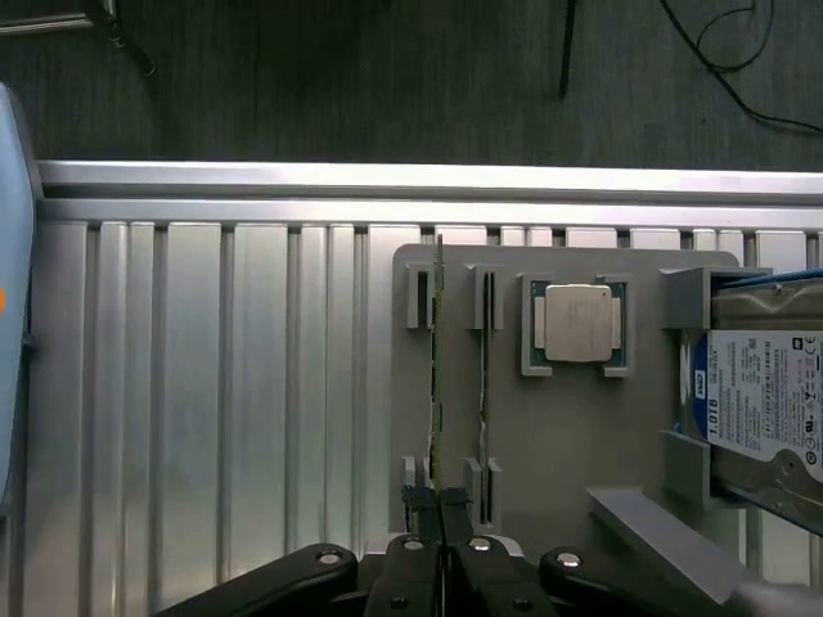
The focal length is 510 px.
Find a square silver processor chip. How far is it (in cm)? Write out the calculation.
Location: (579, 309)
Endpoints: (578, 284), (578, 361)
Size in the image = 361 - 284 = 77 px
Real size: about 4.3 cm
Distance from the camera = focal length * real size / size in the image = 510 * 4.3 / 77 = 28.5 cm
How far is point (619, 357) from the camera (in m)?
0.287
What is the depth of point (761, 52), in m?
1.206
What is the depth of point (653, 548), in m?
0.221
